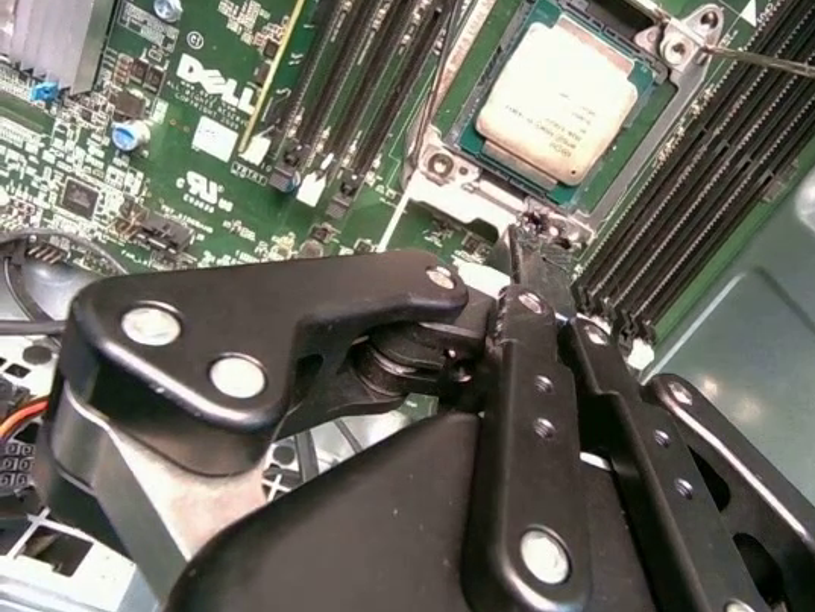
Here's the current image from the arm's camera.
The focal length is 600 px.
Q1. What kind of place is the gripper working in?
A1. It is working inside an open computer case, over a green circuit board.

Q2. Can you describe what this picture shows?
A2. A black robotic gripper reaches over a green Dell motherboard with a silver processor in its socket and dark memory slots around it.

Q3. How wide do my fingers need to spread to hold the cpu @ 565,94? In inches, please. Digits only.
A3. 1.7

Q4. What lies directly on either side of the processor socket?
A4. Rows of long, dark memory slots lie on either side of the socket.

